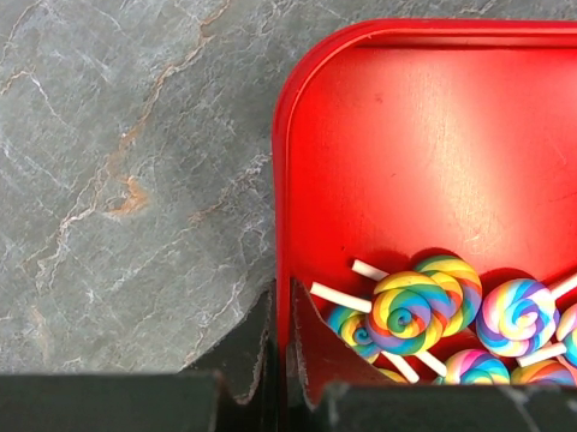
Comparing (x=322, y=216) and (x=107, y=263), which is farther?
(x=107, y=263)

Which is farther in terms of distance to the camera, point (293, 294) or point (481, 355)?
point (481, 355)

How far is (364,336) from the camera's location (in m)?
0.157

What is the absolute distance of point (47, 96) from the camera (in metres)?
0.182

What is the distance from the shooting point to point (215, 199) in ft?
0.595

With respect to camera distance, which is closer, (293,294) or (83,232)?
(293,294)

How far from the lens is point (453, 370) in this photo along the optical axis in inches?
6.11

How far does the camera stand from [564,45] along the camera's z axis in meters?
0.136

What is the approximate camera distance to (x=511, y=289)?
0.490 feet

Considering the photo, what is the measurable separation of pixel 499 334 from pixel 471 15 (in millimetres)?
105

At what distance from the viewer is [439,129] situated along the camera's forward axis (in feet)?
0.482

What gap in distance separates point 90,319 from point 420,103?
0.158 metres

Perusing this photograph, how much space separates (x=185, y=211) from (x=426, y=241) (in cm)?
9.1

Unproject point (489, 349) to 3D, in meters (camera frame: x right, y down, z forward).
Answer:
(0.069, 0.046, 0.159)

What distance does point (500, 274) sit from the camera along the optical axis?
0.512ft

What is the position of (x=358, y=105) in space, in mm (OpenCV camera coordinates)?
(22, -34, 146)

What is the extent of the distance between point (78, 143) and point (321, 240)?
103mm

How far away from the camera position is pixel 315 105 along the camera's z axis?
5.78 inches

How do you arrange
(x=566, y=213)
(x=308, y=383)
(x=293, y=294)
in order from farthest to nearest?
(x=566, y=213) > (x=293, y=294) > (x=308, y=383)

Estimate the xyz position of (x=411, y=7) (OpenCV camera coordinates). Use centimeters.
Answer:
(4.1, -6.9, 15.8)

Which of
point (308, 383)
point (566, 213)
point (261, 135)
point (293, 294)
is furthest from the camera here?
point (261, 135)

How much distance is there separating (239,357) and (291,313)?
0.095 ft

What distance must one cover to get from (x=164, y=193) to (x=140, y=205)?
1.1 centimetres
